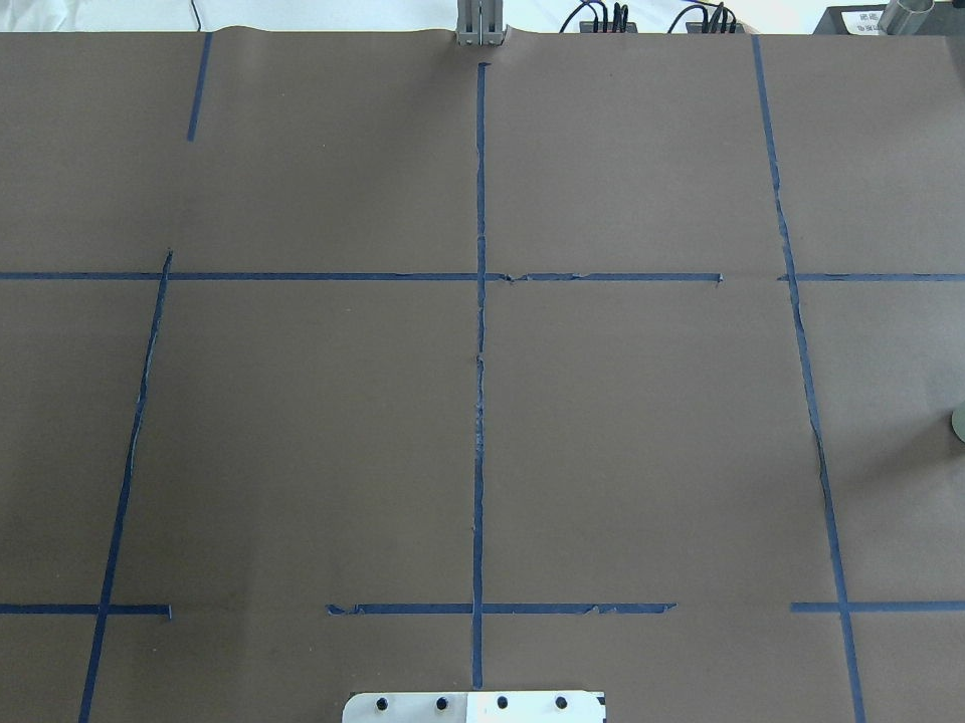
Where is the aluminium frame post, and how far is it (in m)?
(478, 22), 0.991 m
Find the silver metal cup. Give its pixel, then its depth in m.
(900, 17), 1.077 m
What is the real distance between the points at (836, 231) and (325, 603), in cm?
78.5
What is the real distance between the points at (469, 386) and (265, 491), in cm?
26.3
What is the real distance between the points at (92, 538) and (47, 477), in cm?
9.2
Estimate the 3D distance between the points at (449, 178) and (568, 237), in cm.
18.0
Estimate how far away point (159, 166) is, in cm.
95.0
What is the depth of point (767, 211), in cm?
93.6
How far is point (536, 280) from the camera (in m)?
0.896
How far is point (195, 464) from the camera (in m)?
0.811
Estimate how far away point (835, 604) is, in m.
0.761
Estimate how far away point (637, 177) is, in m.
0.951
